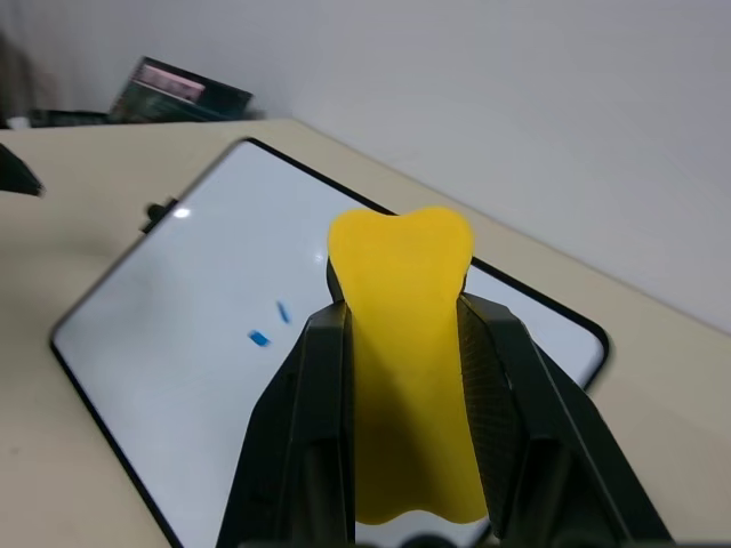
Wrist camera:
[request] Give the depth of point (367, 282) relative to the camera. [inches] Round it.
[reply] 4
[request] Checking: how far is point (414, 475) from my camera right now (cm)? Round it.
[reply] 9
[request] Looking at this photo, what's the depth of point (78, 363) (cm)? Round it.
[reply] 29
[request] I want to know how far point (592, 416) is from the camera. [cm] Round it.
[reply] 6
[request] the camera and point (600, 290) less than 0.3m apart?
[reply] no
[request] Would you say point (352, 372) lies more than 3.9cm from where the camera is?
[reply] yes
